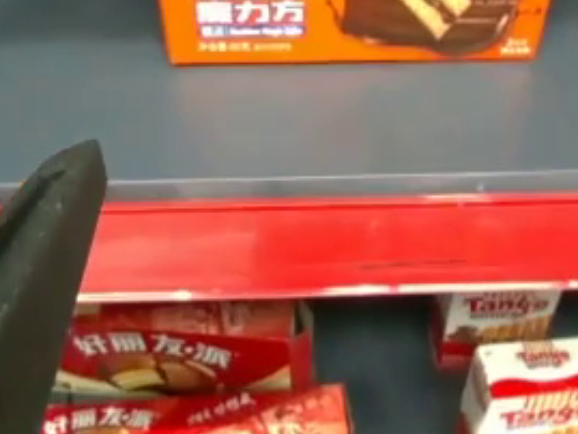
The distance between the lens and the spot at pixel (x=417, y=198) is 10.7 inches.
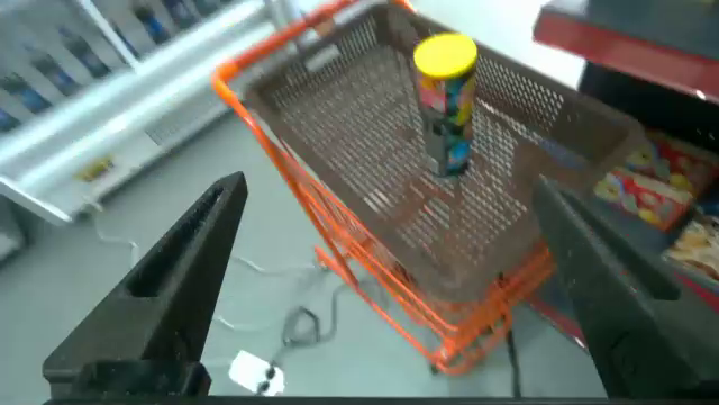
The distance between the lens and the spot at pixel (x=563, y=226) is 4.2 inches.
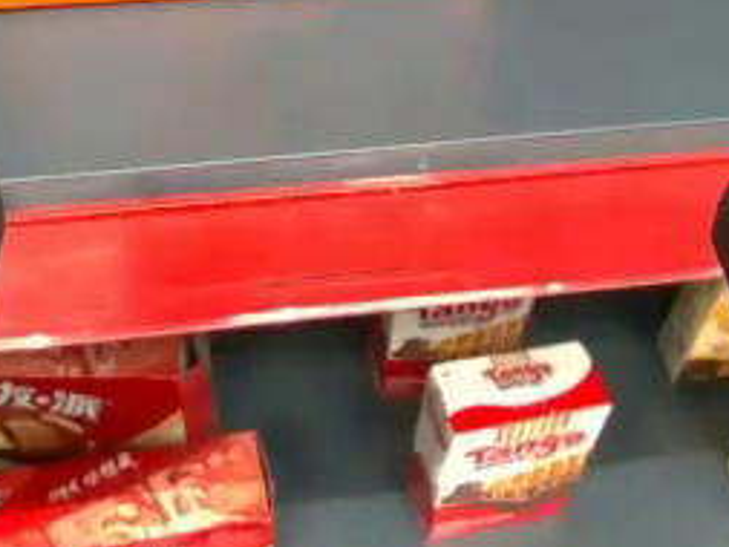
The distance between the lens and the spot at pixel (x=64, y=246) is 10.0 inches.
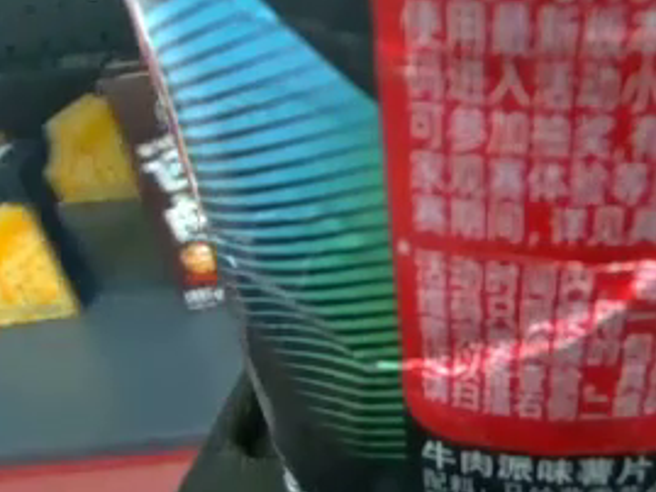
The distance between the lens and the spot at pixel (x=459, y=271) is 2.0 inches.
